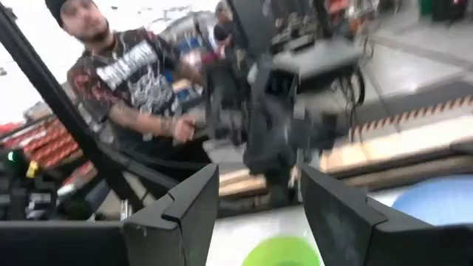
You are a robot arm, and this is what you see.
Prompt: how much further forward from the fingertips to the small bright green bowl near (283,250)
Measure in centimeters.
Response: Estimated 19.2 centimeters.

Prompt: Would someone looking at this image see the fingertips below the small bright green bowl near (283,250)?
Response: No.

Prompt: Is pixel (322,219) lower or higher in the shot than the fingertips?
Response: Pixel (322,219) is lower in the shot.

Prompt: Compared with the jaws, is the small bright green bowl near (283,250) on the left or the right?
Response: Right, that's it.

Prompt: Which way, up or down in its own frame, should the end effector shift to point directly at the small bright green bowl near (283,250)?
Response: It's down.

